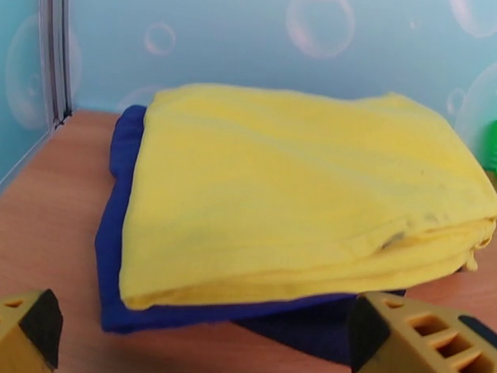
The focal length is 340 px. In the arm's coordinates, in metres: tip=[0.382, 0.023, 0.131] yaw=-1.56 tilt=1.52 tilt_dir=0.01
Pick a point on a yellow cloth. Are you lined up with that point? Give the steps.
Yellow cloth: pixel (270, 194)
Where the gripper would land if lowered straight down: below the picture
Gap right in the picture ~ 0.043 m
Gap up in the picture ~ 0.129 m
Picture right, in the arm's axes = (cos(yaw), sin(yaw)) = (cos(-1.56), sin(-1.56)) = (0.011, -1.000)
Picture up, in the arm's axes = (-sin(yaw), cos(yaw)) = (1.000, 0.011)
Move = gap right * picture right + gap up * picture up = 0.043 * (0.011, -1.000) + 0.129 * (1.000, 0.011) = (0.129, -0.042) m
Goal = tip + move = (0.382, 0.023) + (0.129, -0.042) = (0.511, -0.019) m
Distance to move = sqrt(0.129**2 + (-0.042)**2) = 0.136 m
Lined up (within 0.02 m)? 0.136 >= 0.02, so no
